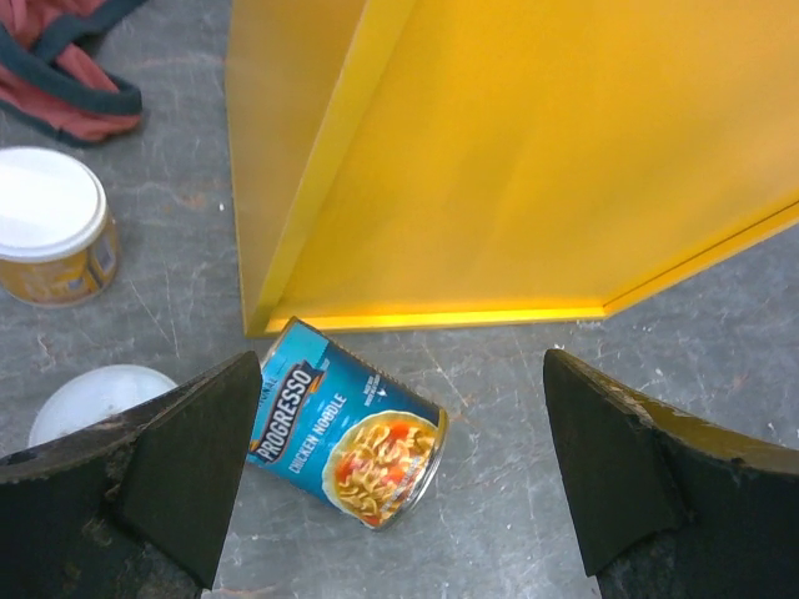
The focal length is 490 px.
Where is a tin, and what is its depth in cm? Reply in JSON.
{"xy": [340, 429], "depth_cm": 25.5}
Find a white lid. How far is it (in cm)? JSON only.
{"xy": [54, 209], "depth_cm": 25.0}
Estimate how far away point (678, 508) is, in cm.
7.4
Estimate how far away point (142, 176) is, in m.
0.355
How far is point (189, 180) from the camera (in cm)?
36.9
